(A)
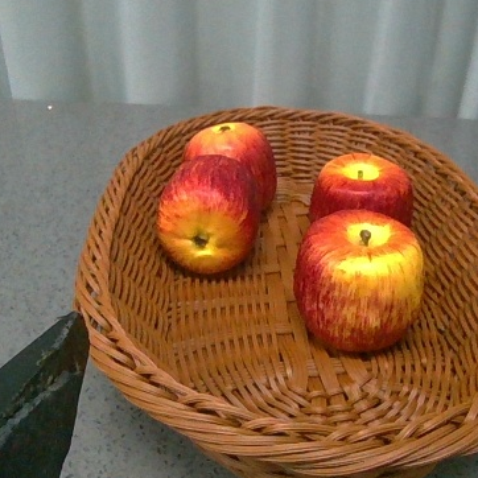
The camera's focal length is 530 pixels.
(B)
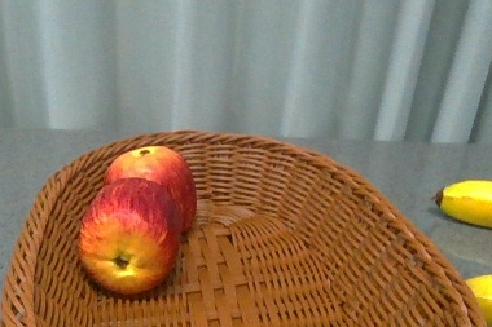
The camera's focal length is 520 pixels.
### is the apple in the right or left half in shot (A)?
Right

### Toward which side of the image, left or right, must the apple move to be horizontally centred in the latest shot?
Right

